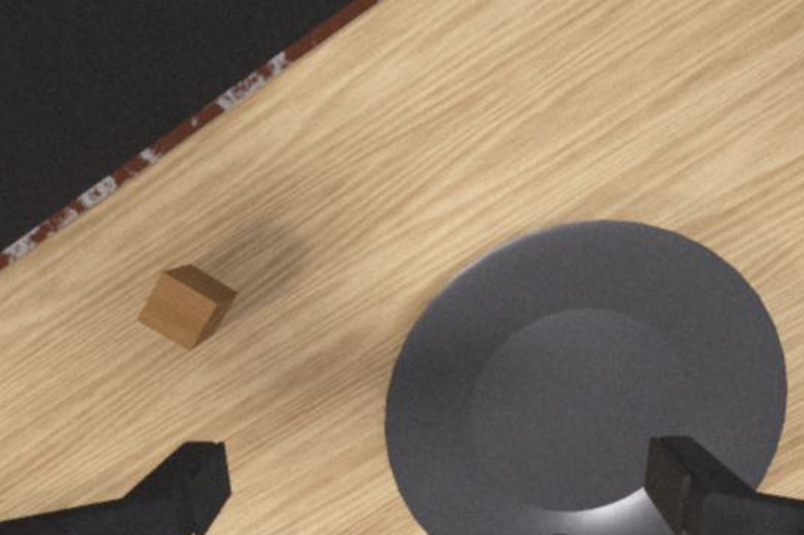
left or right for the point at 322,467 left
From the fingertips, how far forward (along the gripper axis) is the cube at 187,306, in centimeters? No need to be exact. 10 centimeters
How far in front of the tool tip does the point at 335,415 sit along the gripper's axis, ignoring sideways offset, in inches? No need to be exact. 5 inches
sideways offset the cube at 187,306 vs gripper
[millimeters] 107 millimeters left
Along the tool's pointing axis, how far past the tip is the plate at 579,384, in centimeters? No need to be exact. 12 centimeters
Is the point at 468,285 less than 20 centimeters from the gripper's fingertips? yes
